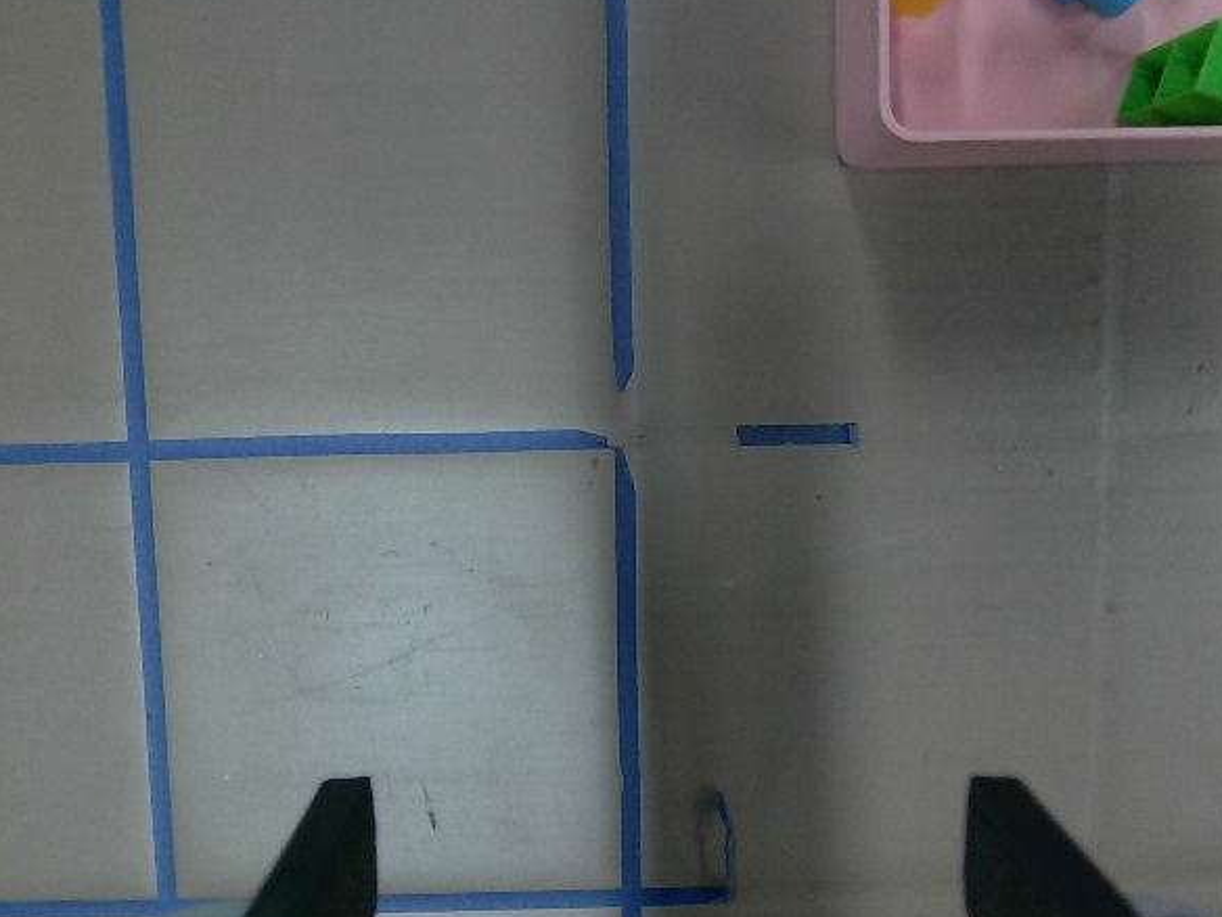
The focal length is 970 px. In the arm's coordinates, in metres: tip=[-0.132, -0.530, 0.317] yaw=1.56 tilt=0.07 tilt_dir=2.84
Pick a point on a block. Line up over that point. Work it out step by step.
Block: pixel (1204, 78)
Going straight down, the gripper lands at: (620, 526)
Error right in the image: about 0.245 m
Error up in the image: about 0.192 m
Image right, in the arm's axes = (cos(yaw), sin(yaw)) = (cos(1.56), sin(1.56)) = (0.011, 1.000)
Image up, in the arm's axes = (-sin(yaw), cos(yaw)) = (-1.000, 0.011)
Move = error right * image right + error up * image up = 0.245 * (0.011, 1.000) + 0.192 * (-1.000, 0.011) = (-0.189, 0.247) m
Goal = tip + move = (-0.132, -0.530) + (-0.189, 0.247) = (-0.321, -0.283) m
Length of the move = sqrt((-0.189)^2 + 0.247^2) = 0.311 m
Already lined up (within 0.02 m)? 0.311 >= 0.02, so no
